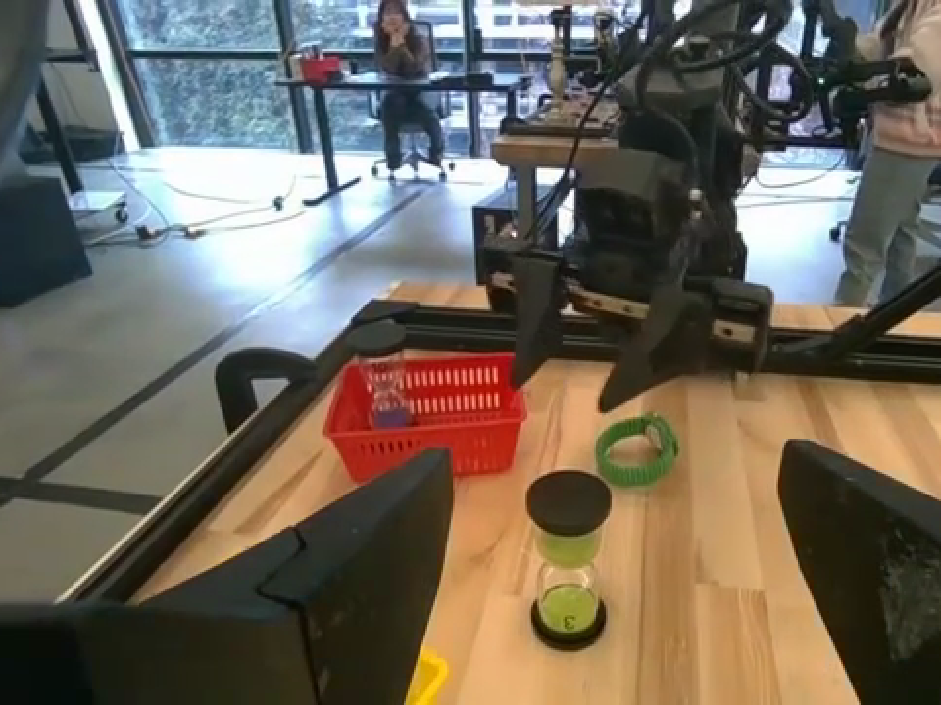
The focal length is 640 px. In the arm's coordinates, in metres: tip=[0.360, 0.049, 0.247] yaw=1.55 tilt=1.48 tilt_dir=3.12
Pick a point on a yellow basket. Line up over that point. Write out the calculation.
Yellow basket: at (434, 668)
Going straight down, the gripper lands: below the picture
Offset right in the picture ≈ -0.075 m
Offset up in the picture ≈ 0.118 m
Picture right, in the arm's axes = (cos(yaw), sin(yaw)) = (cos(1.55), sin(1.55)) = (0.021, 1.000)
Picture up, in the arm's axes = (-sin(yaw), cos(yaw)) = (-1.000, 0.021)
Move = offset right * picture right + offset up * picture up = -0.075 * (0.021, 1.000) + 0.118 * (-1.000, 0.021) = (-0.120, -0.073) m
Goal = tip + move = (0.360, 0.049) + (-0.120, -0.073) = (0.240, -0.024) m
Length of the move = sqrt((-0.120)^2 + (-0.073)^2) = 0.140 m
Lined up to begin with (within 0.02 m)? 0.140 >= 0.02, so no
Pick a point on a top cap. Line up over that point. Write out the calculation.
Top cap: at (569, 492)
Going straight down, the gripper lands: below the picture
Offset right in the picture ≈ -0.010 m
Offset up in the picture ≈ 0.194 m
Picture right, in the arm's axes = (cos(yaw), sin(yaw)) = (cos(1.55), sin(1.55)) = (0.021, 1.000)
Picture up, in the arm's axes = (-sin(yaw), cos(yaw)) = (-1.000, 0.021)
Move = offset right * picture right + offset up * picture up = -0.010 * (0.021, 1.000) + 0.194 * (-1.000, 0.021) = (-0.194, -0.006) m
Goal = tip + move = (0.360, 0.049) + (-0.194, -0.006) = (0.166, 0.043) m
Length of the move = sqrt((-0.194)^2 + (-0.006)^2) = 0.194 m
Lined up to begin with (within 0.02 m)? 0.194 >= 0.02, so no
